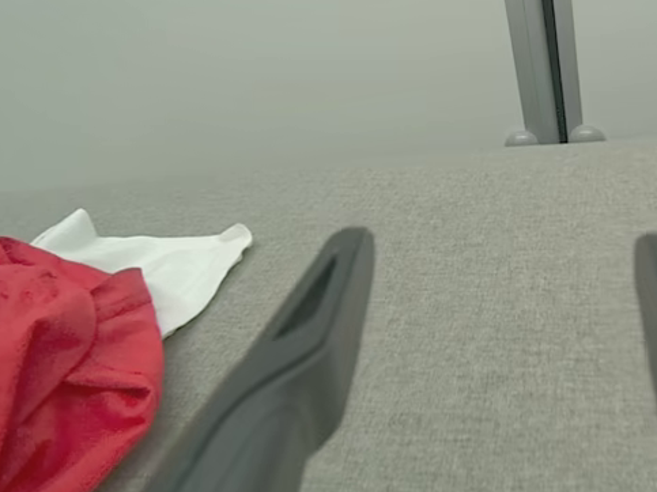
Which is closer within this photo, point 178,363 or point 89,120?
point 178,363

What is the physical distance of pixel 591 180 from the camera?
337mm

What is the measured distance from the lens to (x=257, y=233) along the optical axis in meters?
0.386

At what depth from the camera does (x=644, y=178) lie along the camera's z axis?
0.321 metres

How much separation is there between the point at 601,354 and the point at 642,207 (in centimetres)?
10.5

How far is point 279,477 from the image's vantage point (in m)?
0.075

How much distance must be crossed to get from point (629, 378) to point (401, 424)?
80 mm

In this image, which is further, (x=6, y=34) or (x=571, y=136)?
(x=6, y=34)

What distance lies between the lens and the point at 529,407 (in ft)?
0.719

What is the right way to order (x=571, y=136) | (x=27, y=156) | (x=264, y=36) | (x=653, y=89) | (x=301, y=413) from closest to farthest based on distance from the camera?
(x=301, y=413), (x=653, y=89), (x=571, y=136), (x=264, y=36), (x=27, y=156)

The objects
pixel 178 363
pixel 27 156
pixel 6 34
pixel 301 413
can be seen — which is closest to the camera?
pixel 301 413

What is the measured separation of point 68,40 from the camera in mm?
841

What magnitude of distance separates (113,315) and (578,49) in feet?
1.621

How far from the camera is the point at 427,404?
23.6 centimetres

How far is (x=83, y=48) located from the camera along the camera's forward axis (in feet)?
2.753

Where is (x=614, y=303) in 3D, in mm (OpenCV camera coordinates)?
(110, 23, 245)

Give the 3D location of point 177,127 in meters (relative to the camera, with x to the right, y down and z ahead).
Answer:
(-0.170, -0.142, 0.852)

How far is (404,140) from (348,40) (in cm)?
12.1

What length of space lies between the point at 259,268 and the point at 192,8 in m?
0.489

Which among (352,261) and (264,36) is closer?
(352,261)

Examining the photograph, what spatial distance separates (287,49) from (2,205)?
1.015 feet

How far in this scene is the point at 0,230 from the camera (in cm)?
50.5

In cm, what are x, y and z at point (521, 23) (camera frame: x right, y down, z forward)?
(18.2, -21.6, 61.3)
